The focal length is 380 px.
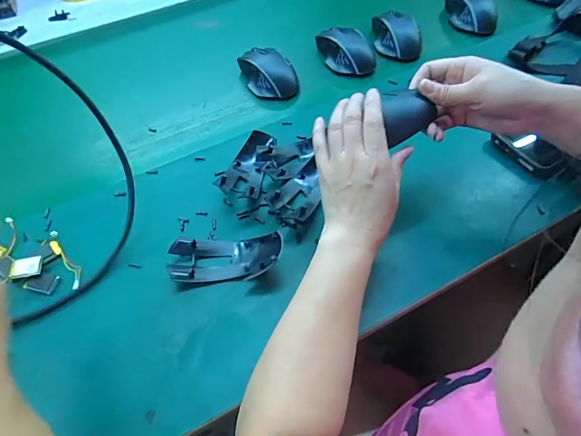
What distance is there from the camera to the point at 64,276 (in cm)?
38.6

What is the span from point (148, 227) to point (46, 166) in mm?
253

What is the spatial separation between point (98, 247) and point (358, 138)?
29.6 cm

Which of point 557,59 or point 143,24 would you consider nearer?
point 557,59

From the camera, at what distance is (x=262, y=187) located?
454 millimetres

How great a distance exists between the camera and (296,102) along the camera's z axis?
554 mm

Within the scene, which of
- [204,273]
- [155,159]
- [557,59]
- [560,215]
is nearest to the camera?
[204,273]

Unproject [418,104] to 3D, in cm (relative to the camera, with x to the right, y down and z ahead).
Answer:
(12.4, -11.1, 37.7)

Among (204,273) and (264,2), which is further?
(264,2)

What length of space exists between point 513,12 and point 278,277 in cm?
63.5

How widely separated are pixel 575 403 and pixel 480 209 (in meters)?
0.420

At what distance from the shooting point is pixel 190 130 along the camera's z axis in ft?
1.737

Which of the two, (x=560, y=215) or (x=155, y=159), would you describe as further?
(x=155, y=159)

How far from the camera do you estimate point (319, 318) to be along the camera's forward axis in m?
0.306

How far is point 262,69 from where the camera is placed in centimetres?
54.9

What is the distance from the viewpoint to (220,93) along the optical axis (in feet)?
1.902

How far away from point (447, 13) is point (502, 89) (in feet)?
1.394

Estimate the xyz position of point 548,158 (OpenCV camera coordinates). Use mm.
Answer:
(299, -69, 459)

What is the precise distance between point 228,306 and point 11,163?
0.461m

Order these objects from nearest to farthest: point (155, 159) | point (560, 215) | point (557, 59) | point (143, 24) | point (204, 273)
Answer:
point (204, 273) < point (560, 215) < point (155, 159) < point (557, 59) < point (143, 24)

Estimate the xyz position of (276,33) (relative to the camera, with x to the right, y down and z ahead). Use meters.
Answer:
(-0.027, -0.348, 0.707)

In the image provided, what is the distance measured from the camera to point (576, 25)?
61.5 cm

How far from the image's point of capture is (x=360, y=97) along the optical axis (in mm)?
372
